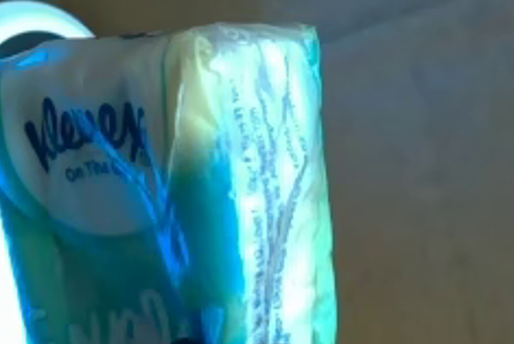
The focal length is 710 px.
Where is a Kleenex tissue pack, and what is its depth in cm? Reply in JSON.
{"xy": [154, 130], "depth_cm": 8.5}
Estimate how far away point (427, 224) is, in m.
0.20
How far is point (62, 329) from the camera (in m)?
0.10
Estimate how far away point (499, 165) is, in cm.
19.0
